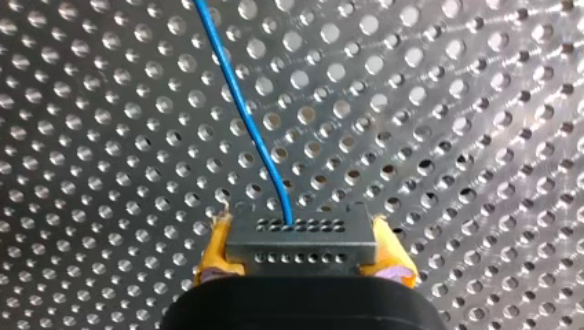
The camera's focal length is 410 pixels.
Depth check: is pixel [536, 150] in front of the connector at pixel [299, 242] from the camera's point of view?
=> no
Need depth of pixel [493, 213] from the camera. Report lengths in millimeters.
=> around 234 millimeters
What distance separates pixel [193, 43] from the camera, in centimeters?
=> around 22.7 centimeters
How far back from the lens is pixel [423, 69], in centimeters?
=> around 21.4 centimeters
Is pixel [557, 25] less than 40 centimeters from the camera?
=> yes
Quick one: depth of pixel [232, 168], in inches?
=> around 9.7 inches
